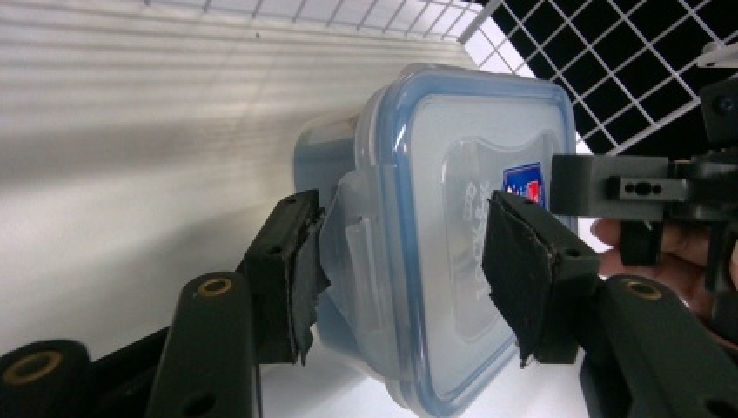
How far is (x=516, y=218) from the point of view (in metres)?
0.084

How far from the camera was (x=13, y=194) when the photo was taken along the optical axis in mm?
105

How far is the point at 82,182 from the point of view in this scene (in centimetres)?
11.6

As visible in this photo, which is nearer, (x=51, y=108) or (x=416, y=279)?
(x=416, y=279)

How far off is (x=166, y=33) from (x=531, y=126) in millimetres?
157

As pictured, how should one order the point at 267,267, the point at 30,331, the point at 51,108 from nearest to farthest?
the point at 267,267, the point at 30,331, the point at 51,108

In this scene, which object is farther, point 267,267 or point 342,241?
point 342,241

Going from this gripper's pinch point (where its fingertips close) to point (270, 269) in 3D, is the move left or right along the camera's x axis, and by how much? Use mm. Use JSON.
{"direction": "left", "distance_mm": 28}

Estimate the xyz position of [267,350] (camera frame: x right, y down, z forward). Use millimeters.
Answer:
(-20, 28, 74)

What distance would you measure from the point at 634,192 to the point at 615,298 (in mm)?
88

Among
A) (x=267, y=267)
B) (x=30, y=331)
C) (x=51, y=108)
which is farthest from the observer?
(x=51, y=108)

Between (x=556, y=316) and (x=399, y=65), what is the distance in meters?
0.212

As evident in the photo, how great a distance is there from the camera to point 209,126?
0.150 metres

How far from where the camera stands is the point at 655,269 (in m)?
0.188

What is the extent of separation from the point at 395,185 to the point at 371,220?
1.0cm

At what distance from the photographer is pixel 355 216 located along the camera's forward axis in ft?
0.292

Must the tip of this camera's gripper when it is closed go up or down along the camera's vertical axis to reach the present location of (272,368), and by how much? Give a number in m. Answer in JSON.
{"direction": "down", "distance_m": 0.048}

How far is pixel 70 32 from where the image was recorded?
139 millimetres

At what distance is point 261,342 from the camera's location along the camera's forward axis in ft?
0.241

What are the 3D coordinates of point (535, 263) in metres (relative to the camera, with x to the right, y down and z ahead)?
(0.033, 0.011, 0.075)

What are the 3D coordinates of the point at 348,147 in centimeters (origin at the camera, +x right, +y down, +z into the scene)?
(-0.5, -1.6, 9.8)

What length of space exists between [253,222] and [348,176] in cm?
6.6

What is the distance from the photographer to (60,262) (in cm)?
10.3

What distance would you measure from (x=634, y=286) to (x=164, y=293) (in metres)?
0.118

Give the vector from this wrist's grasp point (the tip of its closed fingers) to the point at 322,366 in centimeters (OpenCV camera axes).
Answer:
(-2.7, 5.1, 2.7)

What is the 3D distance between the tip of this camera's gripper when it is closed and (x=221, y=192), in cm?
7.0
